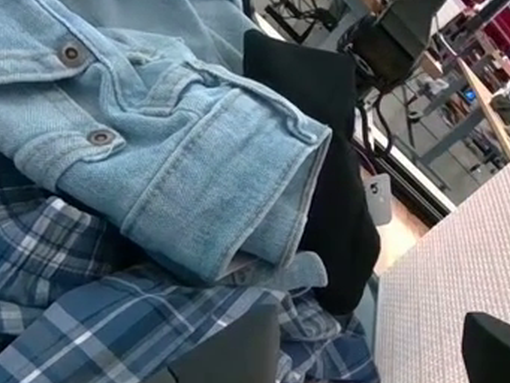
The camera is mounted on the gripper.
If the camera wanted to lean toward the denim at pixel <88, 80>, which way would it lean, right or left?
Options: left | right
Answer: left
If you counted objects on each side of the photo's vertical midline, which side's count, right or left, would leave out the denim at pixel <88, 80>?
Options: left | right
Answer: right
